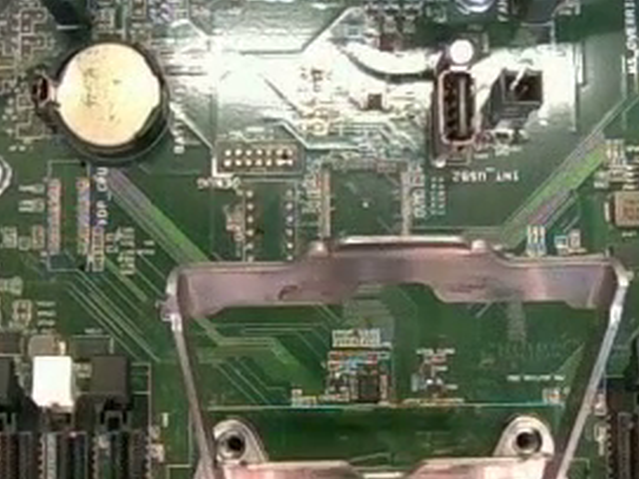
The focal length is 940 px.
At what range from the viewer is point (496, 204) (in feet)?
0.597

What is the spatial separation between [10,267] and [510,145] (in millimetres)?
99

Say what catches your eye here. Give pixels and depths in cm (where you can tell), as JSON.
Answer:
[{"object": "green circuit board", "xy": [293, 107], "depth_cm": 18.5}, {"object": "cpu cover", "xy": [402, 265]}]

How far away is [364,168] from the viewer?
183 millimetres

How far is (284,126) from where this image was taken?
0.605ft

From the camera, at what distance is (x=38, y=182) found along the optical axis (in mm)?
183

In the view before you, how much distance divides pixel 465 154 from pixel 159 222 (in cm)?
6.0

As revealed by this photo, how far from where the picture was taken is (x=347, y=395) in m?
0.176

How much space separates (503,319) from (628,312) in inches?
0.96

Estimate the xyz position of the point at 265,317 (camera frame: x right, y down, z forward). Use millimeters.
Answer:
(-10, 15, 178)

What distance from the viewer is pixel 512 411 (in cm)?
17.5

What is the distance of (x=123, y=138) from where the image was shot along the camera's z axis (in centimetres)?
17.7

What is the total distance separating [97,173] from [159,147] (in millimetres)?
13

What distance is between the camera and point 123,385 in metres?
0.162

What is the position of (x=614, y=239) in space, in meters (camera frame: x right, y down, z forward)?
(0.057, 0.000, 0.181)
